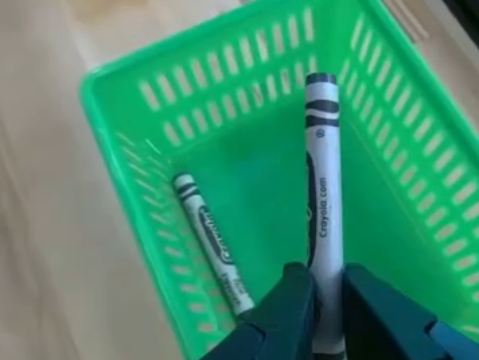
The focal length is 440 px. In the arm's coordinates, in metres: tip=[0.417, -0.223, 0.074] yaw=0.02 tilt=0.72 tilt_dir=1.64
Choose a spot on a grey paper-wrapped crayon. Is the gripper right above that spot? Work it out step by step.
Grey paper-wrapped crayon: pixel (320, 196)
Spot straight below the gripper: (322, 317)
Gap right in the image: about -0.004 m
Gap up in the image: about 0.018 m
Image right, in the arm's axes = (cos(yaw), sin(yaw)) = (cos(0.02), sin(0.02)) = (1.000, 0.020)
Image up, in the arm's axes = (-sin(yaw), cos(yaw)) = (-0.020, 1.000)
Move = gap right * image right + gap up * image up = -0.004 * (1.000, 0.020) + 0.018 * (-0.020, 1.000) = (-0.004, 0.018) m
Target = tip + move = (0.417, -0.223) + (-0.004, 0.018) = (0.413, -0.205) m
Length of the move = sqrt((-0.004)^2 + 0.018^2) = 0.018 m
Lined up (within 0.02 m)? 0.018 < 0.02, so yes
